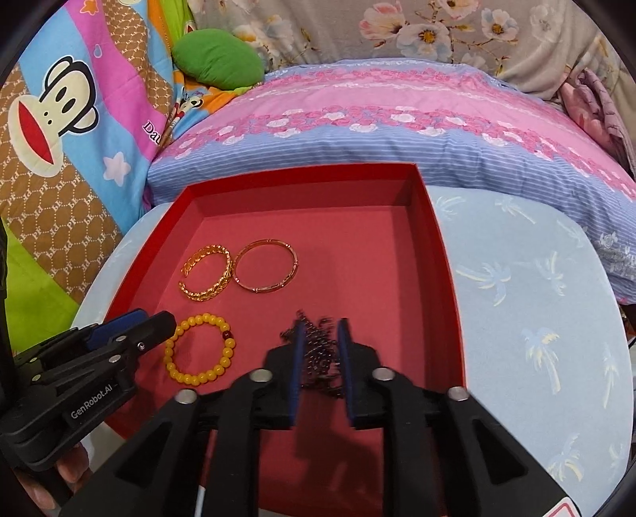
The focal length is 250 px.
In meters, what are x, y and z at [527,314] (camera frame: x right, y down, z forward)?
(0.159, 0.036, 0.135)

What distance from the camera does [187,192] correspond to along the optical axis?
0.772ft

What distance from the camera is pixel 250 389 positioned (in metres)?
0.07

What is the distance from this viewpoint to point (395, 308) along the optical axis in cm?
16.4

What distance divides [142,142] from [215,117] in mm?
195

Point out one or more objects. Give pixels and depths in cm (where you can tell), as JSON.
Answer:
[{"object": "dark beaded chain", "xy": [322, 350]}, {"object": "yellow bead bracelet", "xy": [201, 348]}, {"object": "gold cuff bangle", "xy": [207, 275]}, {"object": "gold round bangle", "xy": [265, 265]}, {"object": "red tray", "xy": [371, 278], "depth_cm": 18.3}, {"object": "round light-blue cushion", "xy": [529, 302], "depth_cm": 14.0}]

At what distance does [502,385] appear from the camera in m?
0.11

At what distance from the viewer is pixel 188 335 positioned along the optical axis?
0.574 feet

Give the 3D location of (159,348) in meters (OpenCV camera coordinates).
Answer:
(-0.136, 0.069, 0.169)

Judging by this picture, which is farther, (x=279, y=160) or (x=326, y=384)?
(x=279, y=160)

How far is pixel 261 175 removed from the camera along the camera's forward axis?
0.22 metres

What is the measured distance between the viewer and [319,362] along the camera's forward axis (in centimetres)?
14.7

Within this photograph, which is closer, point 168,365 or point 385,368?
point 385,368

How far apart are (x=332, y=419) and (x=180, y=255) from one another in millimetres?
214

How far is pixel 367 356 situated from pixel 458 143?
0.29m

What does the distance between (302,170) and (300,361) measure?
17.5 centimetres

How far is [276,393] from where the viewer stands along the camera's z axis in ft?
0.24

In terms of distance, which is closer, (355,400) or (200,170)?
(355,400)
